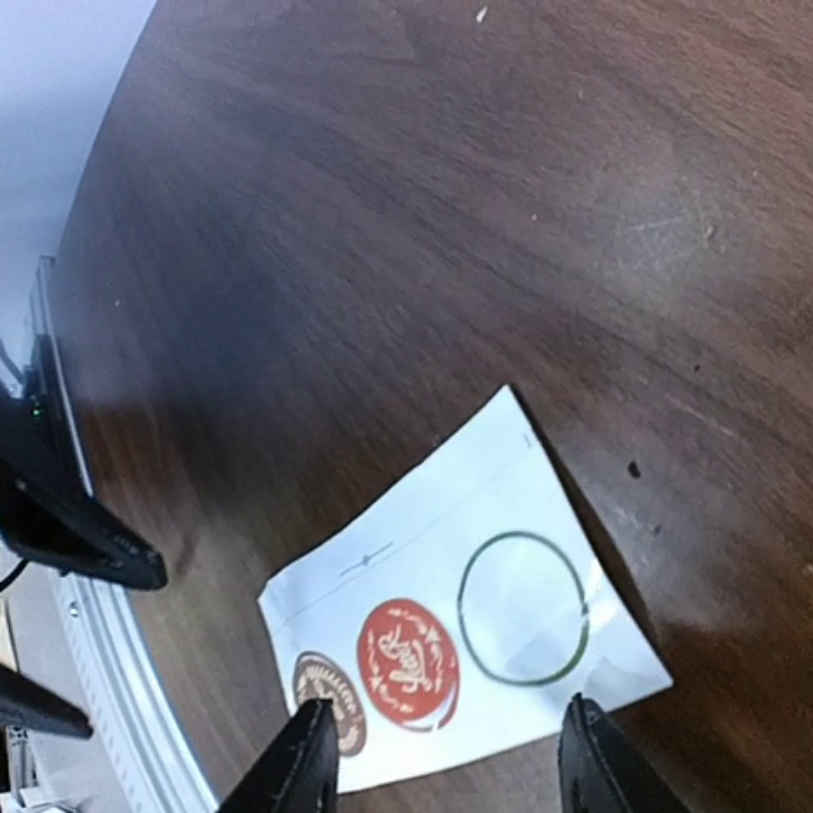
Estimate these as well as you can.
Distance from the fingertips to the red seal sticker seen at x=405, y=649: 1.8 in.
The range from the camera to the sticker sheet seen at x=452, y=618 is 5.0 in.
